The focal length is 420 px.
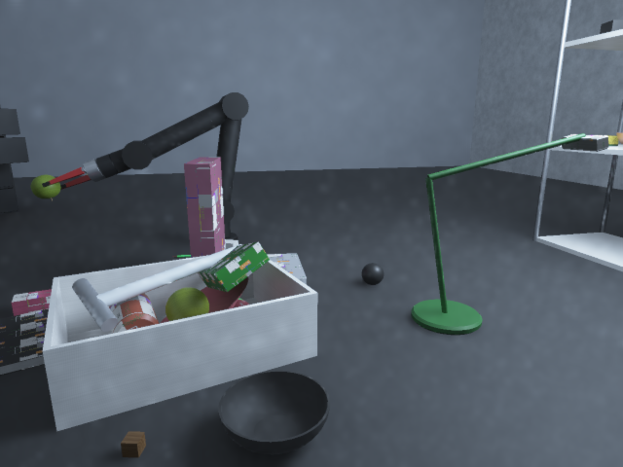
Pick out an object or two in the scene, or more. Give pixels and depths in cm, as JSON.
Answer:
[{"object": "box", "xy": [235, 267], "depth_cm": 72.9}, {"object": "hammer", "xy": [136, 288], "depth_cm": 72.9}, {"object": "bowl", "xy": [274, 411], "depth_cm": 59.6}]

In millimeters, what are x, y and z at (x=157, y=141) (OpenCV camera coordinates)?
(-459, -274, 1250)

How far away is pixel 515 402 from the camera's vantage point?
0.622 m

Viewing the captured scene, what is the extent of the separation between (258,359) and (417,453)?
0.928ft

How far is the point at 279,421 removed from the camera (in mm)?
576

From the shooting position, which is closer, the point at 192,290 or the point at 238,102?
the point at 192,290

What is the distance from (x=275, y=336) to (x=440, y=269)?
0.365 metres

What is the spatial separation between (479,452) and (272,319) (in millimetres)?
345

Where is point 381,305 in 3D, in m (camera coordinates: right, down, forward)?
(0.158, 0.164, 0.952)

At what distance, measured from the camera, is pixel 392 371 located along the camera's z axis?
27.59 inches

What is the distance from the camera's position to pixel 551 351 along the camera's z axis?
2.495ft

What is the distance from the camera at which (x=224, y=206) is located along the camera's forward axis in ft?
4.439

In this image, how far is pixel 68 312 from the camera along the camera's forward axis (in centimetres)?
80.7

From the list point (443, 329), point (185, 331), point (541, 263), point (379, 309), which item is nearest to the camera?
point (185, 331)

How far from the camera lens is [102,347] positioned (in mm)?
568

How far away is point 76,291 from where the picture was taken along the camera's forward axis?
2.301ft

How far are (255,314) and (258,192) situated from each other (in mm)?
1936
